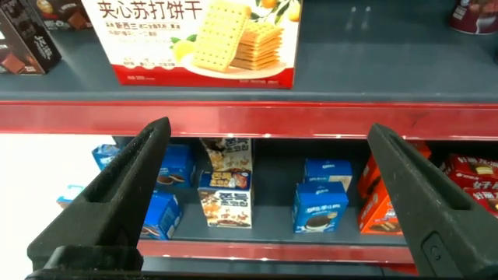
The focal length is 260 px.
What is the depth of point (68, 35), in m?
0.382
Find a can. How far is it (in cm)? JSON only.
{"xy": [475, 14], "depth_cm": 35.2}
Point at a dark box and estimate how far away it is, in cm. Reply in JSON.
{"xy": [29, 55], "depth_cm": 29.6}
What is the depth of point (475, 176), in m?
0.549
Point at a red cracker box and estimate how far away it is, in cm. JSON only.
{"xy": [472, 171], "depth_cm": 55.5}
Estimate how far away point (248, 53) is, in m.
0.249
